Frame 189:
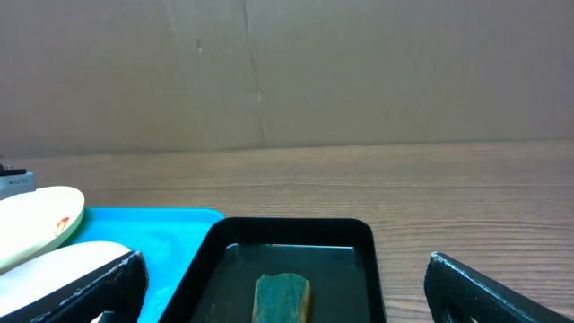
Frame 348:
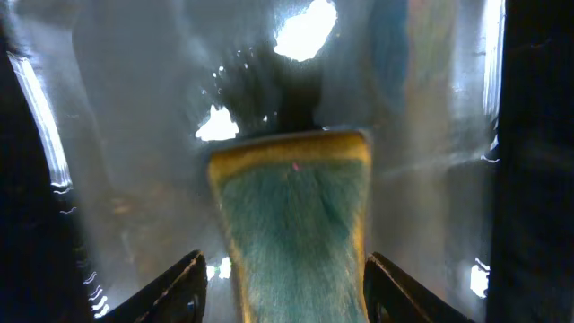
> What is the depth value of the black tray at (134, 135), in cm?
11.4 cm.
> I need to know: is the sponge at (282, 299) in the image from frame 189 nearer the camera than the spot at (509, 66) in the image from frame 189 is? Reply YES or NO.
YES.
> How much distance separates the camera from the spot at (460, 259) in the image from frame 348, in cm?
13.0 cm.
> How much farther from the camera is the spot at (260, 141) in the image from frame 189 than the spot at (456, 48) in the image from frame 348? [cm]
54.2 cm.
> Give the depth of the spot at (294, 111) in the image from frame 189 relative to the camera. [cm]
60.9 cm.
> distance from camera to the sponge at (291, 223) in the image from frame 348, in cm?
12.3 cm.
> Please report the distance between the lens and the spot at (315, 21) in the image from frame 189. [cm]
52.6 cm.
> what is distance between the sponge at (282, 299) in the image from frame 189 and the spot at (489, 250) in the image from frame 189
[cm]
24.3 cm.
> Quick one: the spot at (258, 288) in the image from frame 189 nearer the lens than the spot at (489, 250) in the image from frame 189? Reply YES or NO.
YES.
